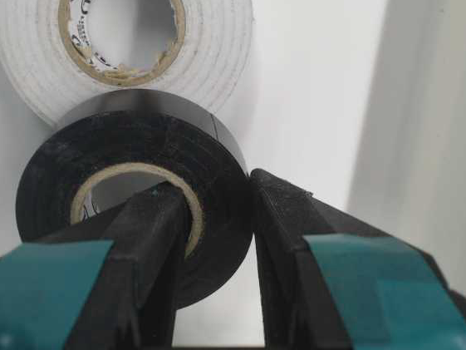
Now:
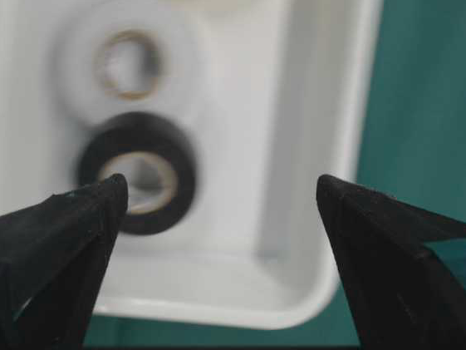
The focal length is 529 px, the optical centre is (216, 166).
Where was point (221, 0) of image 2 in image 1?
out of view
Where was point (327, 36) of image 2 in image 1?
out of view
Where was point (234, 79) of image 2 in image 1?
[302, 50]
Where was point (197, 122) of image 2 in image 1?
[232, 121]
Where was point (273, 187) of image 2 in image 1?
hidden
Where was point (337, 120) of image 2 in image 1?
out of view
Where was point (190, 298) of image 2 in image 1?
out of view
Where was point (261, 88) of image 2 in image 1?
[347, 69]
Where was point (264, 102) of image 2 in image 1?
[350, 93]
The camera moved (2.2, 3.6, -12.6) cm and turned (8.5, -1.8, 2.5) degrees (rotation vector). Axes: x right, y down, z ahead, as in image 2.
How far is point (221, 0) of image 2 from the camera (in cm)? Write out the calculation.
Same point in image 1: out of view, so can't triangulate
Depth by eye ≈ 29.8 cm
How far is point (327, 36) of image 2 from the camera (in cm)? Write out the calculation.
Same point in image 1: out of view, so can't triangulate
Depth by eye ≈ 28.0 cm
